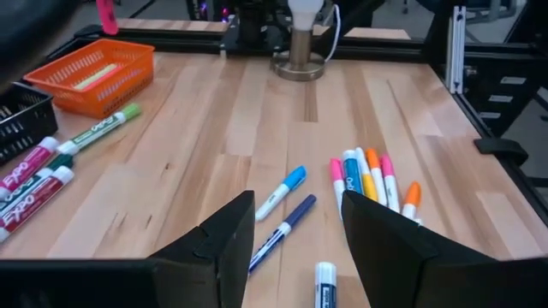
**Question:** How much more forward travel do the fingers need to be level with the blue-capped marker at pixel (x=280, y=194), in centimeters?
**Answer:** 17.2cm

